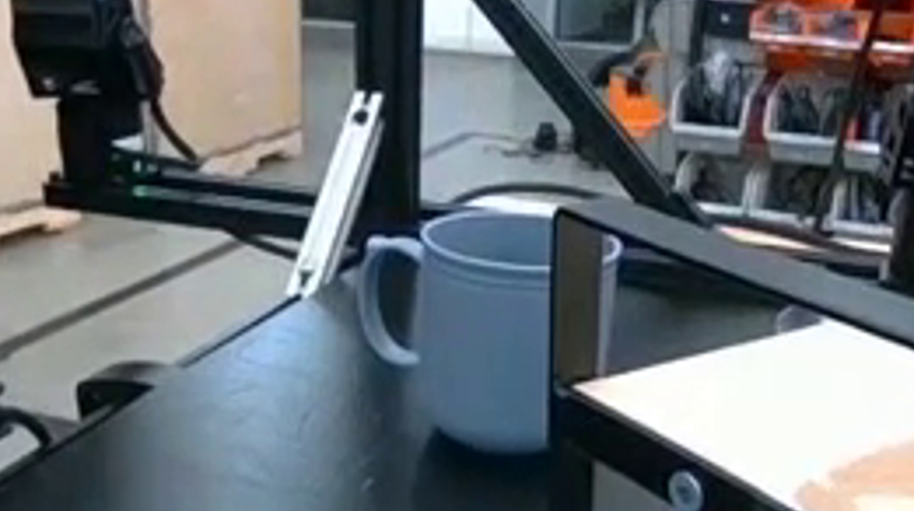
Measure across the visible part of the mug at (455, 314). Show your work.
True size: about 10.2 cm
Edge pixels: (455, 215), (455, 439)
Apparent size = 439 - 215 = 224 px
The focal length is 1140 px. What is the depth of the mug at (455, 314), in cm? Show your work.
Distance = focal length * true size / apparent size = 1140 * 10.2 / 224 = 51.9 cm
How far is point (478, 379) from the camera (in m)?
0.48
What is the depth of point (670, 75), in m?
2.33
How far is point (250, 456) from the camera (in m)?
0.49
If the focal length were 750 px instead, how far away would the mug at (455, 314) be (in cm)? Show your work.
Distance = focal length * true size / apparent size = 750 * 10.2 / 224 = 34.2 cm
